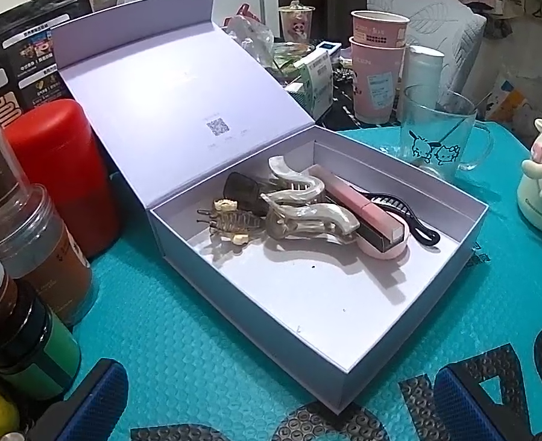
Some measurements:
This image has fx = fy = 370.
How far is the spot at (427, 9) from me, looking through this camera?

73.7 cm

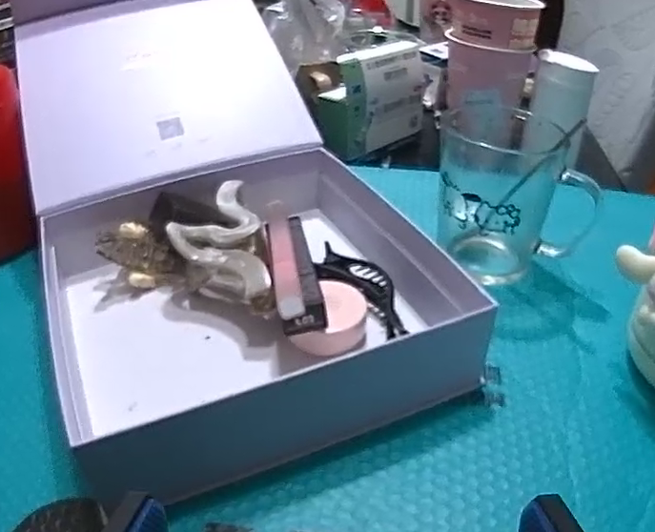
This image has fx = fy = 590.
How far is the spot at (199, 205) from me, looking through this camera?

41.1 cm

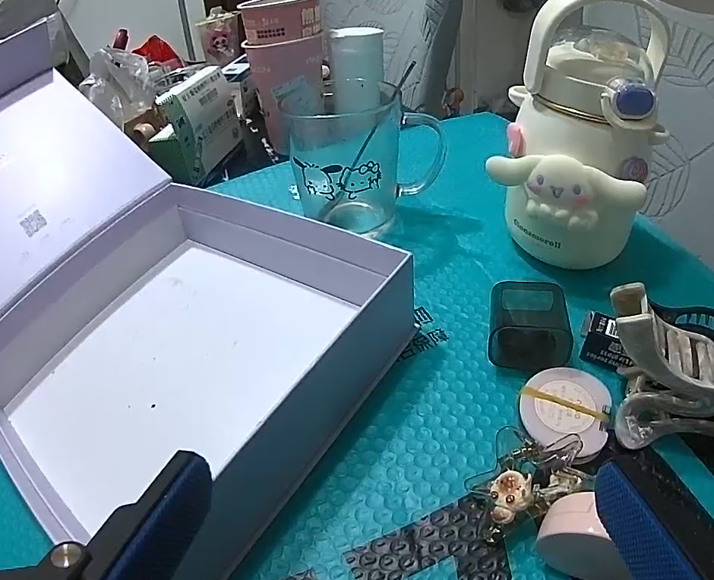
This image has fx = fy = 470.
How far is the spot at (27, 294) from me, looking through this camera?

26.6 cm

